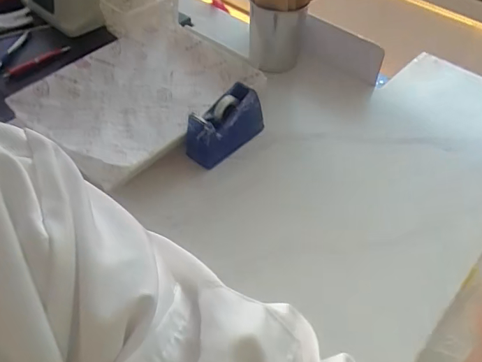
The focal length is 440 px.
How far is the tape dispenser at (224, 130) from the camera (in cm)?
69.3
